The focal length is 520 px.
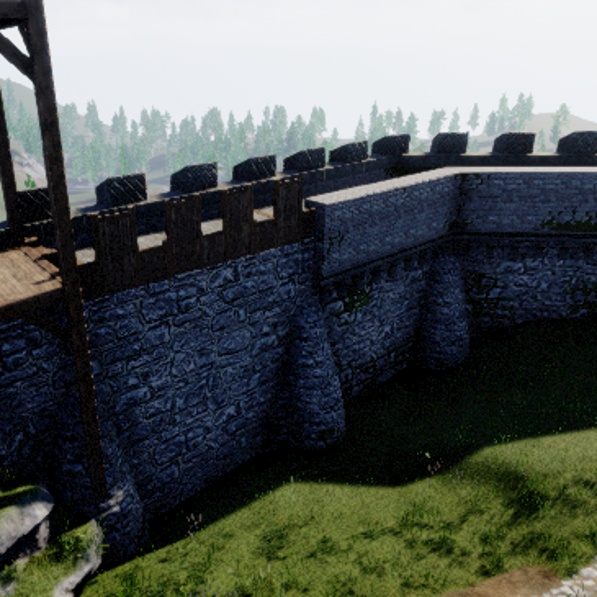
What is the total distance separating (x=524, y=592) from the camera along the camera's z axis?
12.9m

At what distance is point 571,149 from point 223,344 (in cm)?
1983

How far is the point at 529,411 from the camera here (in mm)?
20402

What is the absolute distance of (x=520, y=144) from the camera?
85.8ft

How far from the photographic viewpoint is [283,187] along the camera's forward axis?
53.4 feet

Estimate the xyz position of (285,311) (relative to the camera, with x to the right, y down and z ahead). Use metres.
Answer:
(-0.56, 0.40, 18.27)

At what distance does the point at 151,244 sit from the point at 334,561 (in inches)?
409

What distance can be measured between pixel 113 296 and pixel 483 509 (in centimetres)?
1204

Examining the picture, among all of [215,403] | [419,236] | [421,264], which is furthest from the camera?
[421,264]

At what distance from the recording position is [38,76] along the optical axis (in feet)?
30.2

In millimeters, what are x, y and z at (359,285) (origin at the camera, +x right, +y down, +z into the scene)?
(2172, -567, 20486)

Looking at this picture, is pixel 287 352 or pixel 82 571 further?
pixel 287 352

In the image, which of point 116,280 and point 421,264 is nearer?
point 116,280

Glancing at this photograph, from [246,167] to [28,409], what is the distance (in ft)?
39.4

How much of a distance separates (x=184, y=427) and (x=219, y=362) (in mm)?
2355

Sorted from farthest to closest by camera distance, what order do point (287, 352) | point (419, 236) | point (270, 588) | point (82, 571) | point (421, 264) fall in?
point (421, 264) > point (419, 236) > point (287, 352) > point (270, 588) > point (82, 571)

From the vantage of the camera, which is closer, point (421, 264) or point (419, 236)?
point (419, 236)

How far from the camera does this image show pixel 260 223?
52.8ft

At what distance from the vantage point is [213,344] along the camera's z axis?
645 inches

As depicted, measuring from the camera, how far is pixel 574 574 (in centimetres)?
1346

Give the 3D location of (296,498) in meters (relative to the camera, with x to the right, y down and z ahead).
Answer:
(-0.18, 6.28, 17.26)

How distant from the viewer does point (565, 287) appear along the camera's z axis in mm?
25055

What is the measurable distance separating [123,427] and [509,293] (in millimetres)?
18170
